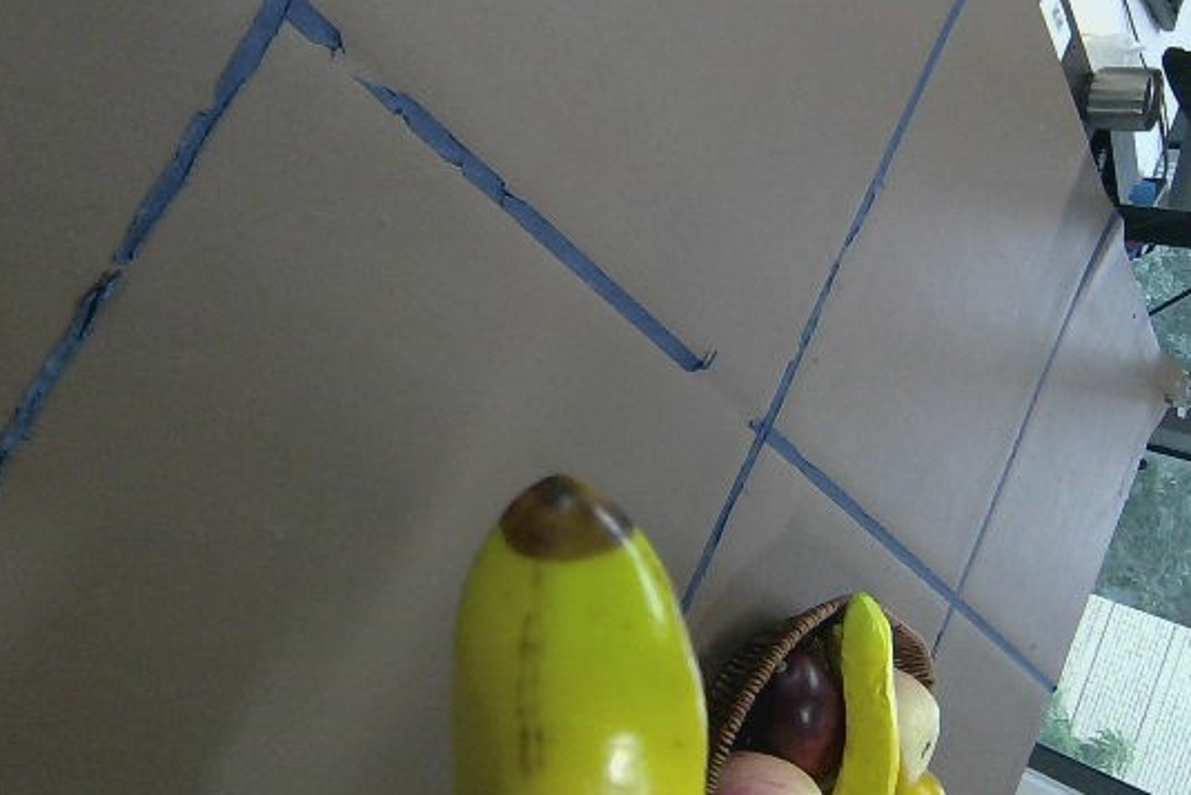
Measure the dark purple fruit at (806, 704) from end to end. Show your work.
Actual size ≈ 6.1 cm
Endpoints: (784, 759), (825, 662)
Size in the image = √((825 − 784)² + (759 − 662)²) = 105 px
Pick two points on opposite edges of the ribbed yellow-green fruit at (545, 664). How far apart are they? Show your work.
Actual size ≈ 3.2 cm
Endpoints: (455, 664), (695, 664)
Size in the image = 695 − 455 = 240 px
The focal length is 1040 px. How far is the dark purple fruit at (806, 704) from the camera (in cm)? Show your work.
Depth = focal length × actual size ÷ size in the image = 1040 × 6.1 ÷ 105 = 60.4 cm
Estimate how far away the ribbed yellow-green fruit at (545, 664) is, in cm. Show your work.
Depth = focal length × actual size ÷ size in the image = 1040 × 3.2 ÷ 240 = 13.9 cm
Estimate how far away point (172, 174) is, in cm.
33.4
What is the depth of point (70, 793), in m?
0.352
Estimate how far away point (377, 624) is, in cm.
43.5
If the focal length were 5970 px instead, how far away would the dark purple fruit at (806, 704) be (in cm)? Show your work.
Depth = focal length × actual size ÷ size in the image = 5970 × 6.1 ÷ 105 = 346.8 cm
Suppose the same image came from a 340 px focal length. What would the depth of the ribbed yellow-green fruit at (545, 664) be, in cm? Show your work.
Depth = focal length × actual size ÷ size in the image = 340 × 3.2 ÷ 240 = 4.5 cm
